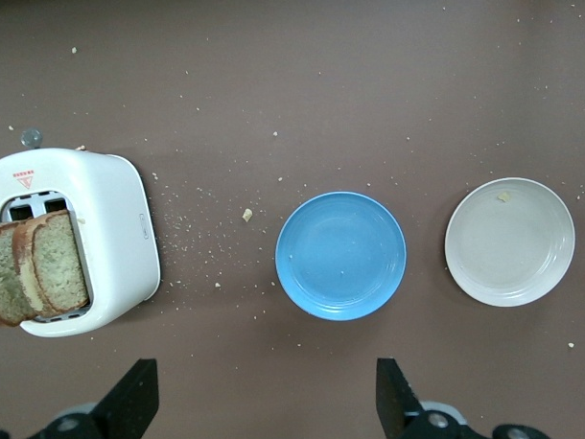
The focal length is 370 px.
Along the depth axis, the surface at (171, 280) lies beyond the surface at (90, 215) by 16.5 cm.
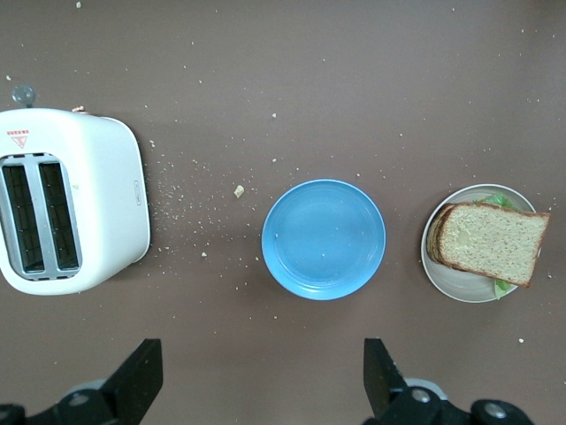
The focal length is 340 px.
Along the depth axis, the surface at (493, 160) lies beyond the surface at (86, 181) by 16.3 cm.
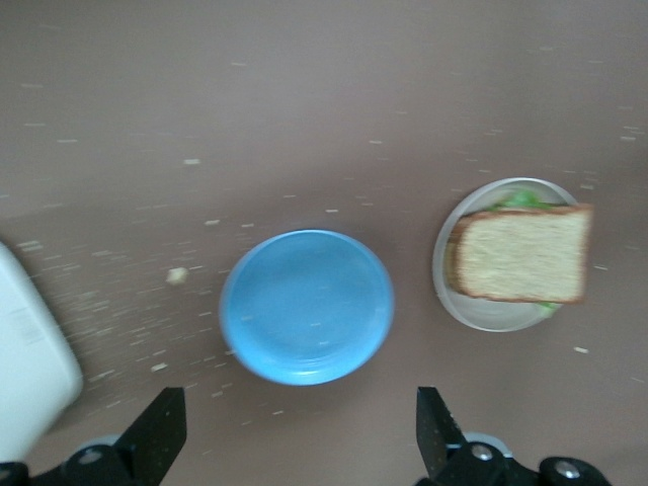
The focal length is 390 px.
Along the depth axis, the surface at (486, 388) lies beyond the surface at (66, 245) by 13.0 cm.
